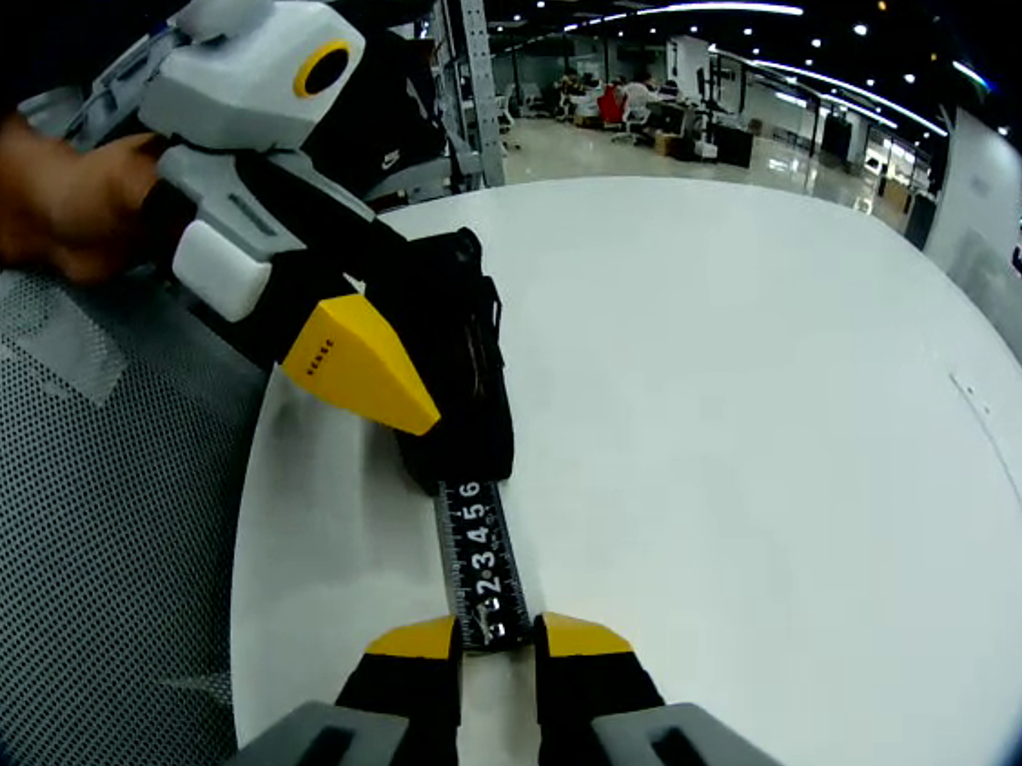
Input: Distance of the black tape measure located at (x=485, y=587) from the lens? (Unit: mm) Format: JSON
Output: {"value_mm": 117}
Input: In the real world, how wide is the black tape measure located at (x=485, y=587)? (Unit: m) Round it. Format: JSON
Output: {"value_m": 0.02}
